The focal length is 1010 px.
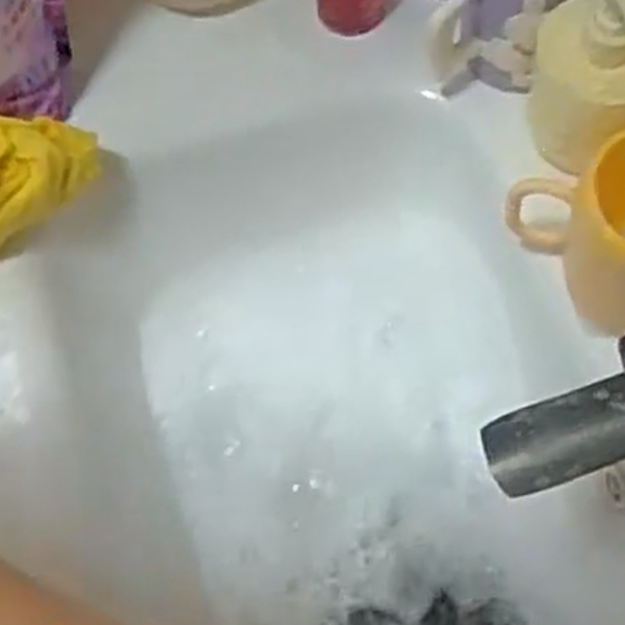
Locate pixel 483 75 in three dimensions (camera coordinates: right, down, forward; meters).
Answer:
(0.114, -0.158, 0.657)

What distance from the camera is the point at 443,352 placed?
66.2 cm

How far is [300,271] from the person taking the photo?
2.249ft

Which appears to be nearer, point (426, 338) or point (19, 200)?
point (19, 200)

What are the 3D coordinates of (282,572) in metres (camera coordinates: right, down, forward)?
(-0.016, 0.157, 0.635)

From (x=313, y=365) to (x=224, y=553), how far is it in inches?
5.03

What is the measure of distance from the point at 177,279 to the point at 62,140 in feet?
0.394

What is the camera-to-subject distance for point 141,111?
68.1cm

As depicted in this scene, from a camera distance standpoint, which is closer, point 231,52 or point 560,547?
point 560,547

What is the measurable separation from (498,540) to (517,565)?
1.8 cm

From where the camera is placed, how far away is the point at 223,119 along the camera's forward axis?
0.687 metres

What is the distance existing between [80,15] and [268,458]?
0.325 m

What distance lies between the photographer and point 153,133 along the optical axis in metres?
0.683

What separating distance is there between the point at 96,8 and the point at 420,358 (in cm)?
32.7

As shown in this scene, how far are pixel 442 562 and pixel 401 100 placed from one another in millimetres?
302

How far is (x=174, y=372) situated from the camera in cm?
66.8

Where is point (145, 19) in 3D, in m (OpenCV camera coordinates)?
(-0.113, -0.201, 0.697)

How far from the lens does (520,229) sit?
59.5 cm

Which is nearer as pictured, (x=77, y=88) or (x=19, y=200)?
(x=19, y=200)

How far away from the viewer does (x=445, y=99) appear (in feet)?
2.219

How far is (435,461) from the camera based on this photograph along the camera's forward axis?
0.643 meters
